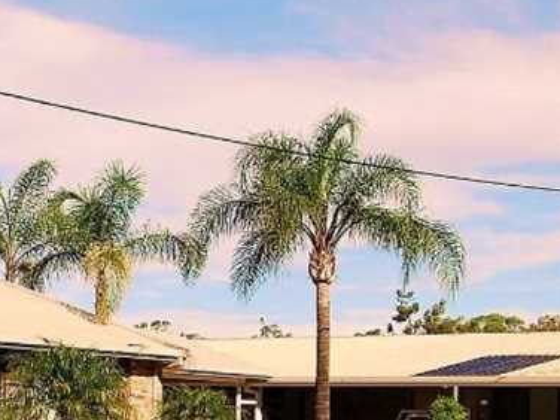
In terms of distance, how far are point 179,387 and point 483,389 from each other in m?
12.1

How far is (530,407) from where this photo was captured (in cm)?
4403

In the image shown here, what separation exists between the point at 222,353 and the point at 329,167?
26.6ft

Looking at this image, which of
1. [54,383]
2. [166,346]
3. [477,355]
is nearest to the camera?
[54,383]

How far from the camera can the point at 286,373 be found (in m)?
46.7

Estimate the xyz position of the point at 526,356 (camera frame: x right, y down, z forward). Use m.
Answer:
(6.49, 3.87, 44.49)

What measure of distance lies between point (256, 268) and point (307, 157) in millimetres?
2867

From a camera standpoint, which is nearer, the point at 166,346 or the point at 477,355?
the point at 166,346

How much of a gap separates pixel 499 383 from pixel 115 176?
10.8 m

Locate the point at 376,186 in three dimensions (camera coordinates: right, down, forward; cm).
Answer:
(214, -51, 3777)

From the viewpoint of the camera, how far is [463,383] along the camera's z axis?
41.1m

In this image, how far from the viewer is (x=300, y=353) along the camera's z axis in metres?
49.9

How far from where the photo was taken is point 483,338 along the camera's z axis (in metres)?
49.6

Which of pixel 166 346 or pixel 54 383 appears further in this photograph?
pixel 166 346

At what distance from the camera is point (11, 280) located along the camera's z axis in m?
47.6

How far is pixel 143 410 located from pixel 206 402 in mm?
2500

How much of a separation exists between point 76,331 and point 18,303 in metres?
2.84

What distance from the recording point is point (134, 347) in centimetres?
3557

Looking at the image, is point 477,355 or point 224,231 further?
point 477,355

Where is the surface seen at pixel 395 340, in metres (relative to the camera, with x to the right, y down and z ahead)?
(3.48, 3.93, 50.71)

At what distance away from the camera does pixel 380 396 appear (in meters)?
46.0

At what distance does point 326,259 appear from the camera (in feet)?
125

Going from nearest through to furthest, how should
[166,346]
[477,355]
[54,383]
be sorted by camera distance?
[54,383] < [166,346] < [477,355]
